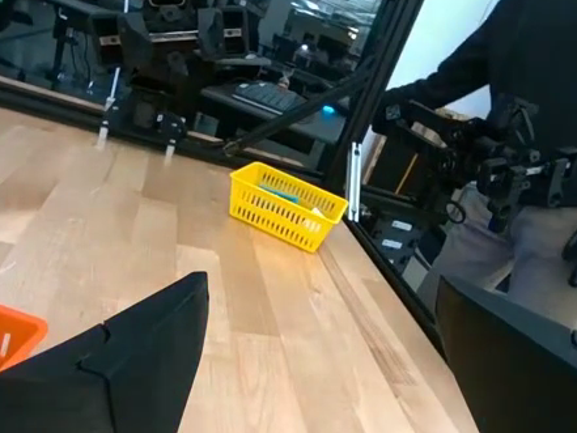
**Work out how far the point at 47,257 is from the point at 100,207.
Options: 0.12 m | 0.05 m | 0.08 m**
0.12 m

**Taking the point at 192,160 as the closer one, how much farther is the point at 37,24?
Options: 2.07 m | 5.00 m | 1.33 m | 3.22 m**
2.07 m

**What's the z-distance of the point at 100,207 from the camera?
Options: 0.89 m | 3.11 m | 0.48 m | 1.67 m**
0.48 m

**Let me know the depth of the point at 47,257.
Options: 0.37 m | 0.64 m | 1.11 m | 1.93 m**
0.37 m

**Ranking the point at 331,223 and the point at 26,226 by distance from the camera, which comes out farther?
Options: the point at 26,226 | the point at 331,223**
the point at 331,223

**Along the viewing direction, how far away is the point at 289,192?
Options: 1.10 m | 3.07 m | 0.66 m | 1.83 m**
0.66 m

